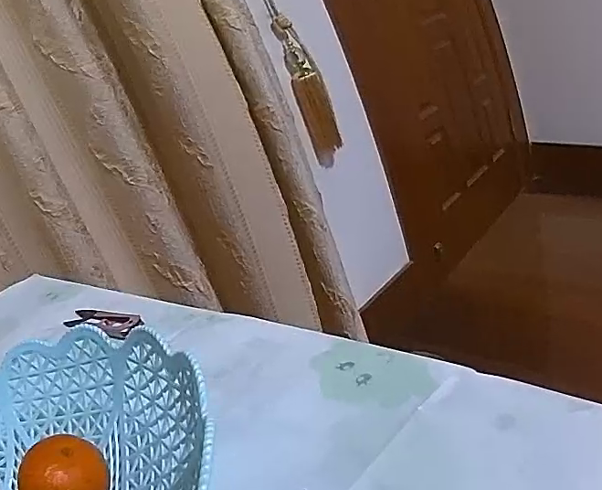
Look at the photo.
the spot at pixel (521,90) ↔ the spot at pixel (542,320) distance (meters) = 1.1
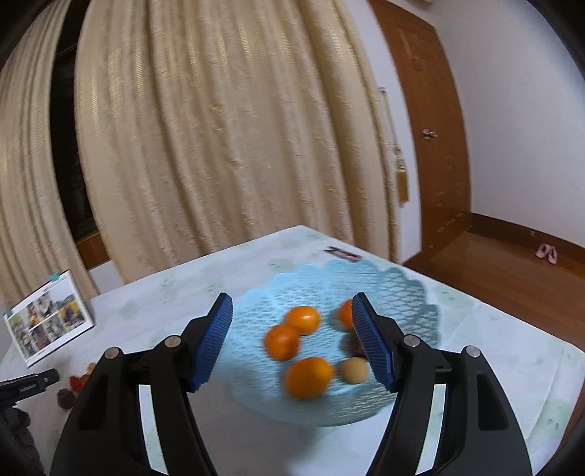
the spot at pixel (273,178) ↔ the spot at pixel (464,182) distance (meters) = 1.9
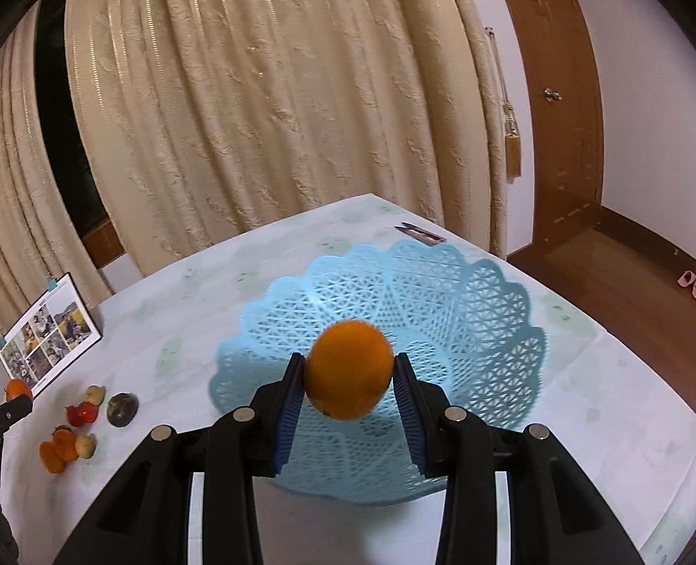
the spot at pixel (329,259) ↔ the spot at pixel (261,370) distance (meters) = 0.1
